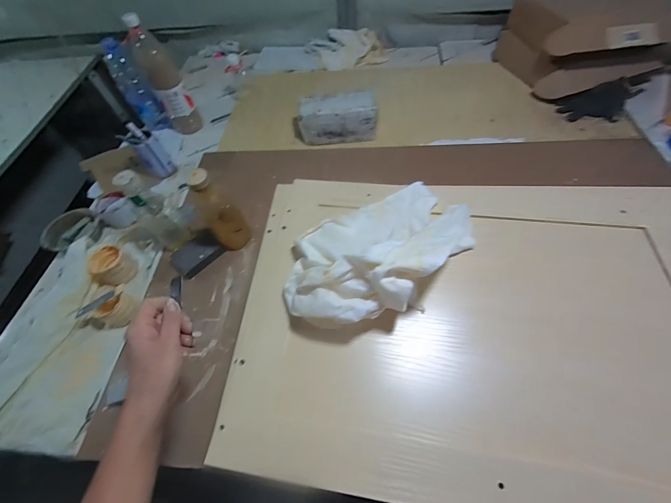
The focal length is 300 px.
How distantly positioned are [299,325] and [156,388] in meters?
0.162

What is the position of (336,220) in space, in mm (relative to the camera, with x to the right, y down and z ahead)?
(2, -43, 415)

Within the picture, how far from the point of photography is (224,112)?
40.33 inches

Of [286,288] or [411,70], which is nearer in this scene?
[286,288]

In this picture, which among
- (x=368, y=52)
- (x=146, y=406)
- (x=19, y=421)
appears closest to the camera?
(x=146, y=406)

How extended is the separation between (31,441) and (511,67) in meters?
1.533

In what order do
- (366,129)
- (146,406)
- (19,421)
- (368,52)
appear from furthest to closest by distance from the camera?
(368,52) → (366,129) → (19,421) → (146,406)

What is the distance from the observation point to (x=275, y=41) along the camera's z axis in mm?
1173

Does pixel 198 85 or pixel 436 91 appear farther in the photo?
pixel 198 85

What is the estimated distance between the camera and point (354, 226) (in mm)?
413

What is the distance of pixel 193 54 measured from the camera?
1.244 meters

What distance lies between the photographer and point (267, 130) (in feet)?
3.025

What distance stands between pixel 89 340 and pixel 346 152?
28.70 inches

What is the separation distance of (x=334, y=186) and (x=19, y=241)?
5.417ft

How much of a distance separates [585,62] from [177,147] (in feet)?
4.095

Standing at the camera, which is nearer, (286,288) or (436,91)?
(286,288)

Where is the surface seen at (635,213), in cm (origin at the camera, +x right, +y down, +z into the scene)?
(41.6, -5.3, 41.0)

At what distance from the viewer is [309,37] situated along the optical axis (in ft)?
3.764

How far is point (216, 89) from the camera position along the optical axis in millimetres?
1097

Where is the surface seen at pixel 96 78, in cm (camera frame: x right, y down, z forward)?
(-104.6, -75.8, 129.2)

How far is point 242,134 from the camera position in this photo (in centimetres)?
91.0

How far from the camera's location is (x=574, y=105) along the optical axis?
0.893 metres

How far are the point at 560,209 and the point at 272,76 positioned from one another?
1.052 metres
